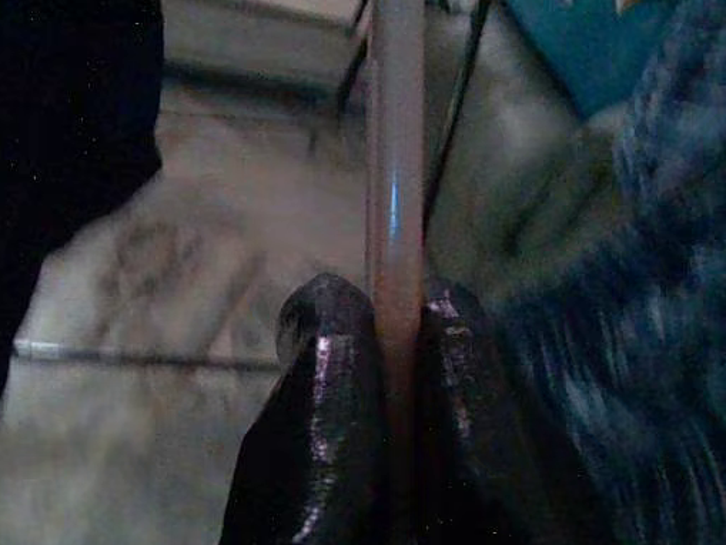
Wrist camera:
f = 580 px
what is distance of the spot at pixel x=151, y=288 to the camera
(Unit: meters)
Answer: around 0.929 m
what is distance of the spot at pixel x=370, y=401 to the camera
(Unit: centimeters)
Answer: around 6.6 cm
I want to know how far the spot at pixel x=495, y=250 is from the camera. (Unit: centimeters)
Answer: around 89.6 cm
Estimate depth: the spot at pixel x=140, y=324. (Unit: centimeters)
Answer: around 87.8 cm
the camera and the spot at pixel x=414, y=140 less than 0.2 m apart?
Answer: yes
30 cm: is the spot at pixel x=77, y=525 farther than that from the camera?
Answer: yes
